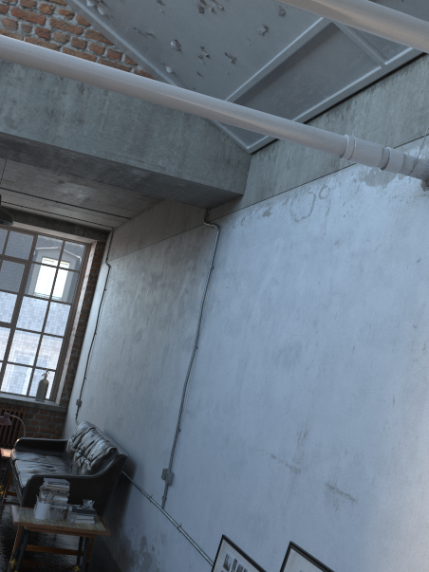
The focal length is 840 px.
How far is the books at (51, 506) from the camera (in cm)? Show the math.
Edge pixels: (34, 507), (67, 505)
True size ≈ 29.5 cm
Size in the image = √((67 - 34)² + (507 - 505)²) = 33 px
Distance from the camera = focal length · true size / size in the image = 840 · 29.5 / 33 = 750.9 cm
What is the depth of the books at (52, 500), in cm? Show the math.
Edge pixels: (38, 499), (68, 499)
True size ≈ 27.1 cm
Size in the image = 68 - 38 = 30 px
Distance from the camera = focal length · true size / size in the image = 840 · 27.1 / 30 = 758.8 cm
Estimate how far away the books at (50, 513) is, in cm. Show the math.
Edge pixels: (34, 511), (66, 513)
True size ≈ 28.6 cm
Size in the image = √((66 - 34)² + (513 - 511)²) = 32 px
Distance from the camera = focal length · true size / size in the image = 840 · 28.6 / 32 = 750.8 cm
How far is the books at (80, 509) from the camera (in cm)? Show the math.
Edge pixels: (67, 509), (95, 510)
True size ≈ 24.9 cm
Size in the image = √((95 - 67)² + (510 - 509)²) = 28 px
Distance from the camera = focal length · true size / size in the image = 840 · 24.9 / 28 = 747.0 cm
